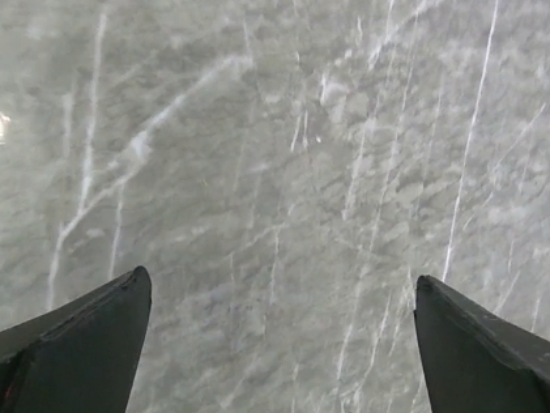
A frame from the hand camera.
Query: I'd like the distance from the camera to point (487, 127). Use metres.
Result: Maybe 0.427 m.
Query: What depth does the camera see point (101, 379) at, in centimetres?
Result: Around 11.6 cm.
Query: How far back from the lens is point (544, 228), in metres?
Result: Looks like 0.465 m.
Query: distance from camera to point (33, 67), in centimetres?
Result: The camera is 27.8 cm from point (33, 67).
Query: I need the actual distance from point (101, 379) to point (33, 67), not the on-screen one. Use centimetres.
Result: I'd say 21.5 cm.
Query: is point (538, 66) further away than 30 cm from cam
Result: yes
